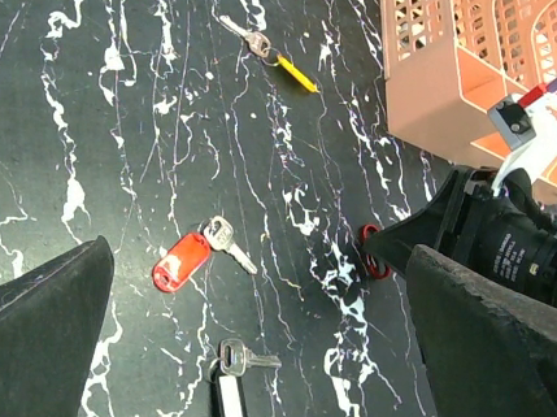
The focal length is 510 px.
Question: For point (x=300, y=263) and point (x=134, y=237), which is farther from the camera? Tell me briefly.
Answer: Point (x=300, y=263) is the farther one.

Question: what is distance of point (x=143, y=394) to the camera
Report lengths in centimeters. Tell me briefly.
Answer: Approximately 31.2 cm.

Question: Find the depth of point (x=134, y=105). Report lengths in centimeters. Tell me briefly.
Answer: Somewhere near 35.8 cm.

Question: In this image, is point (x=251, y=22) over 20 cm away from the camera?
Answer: Yes.

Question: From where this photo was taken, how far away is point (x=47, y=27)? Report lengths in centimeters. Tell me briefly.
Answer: The camera is 33.2 cm from point (x=47, y=27).

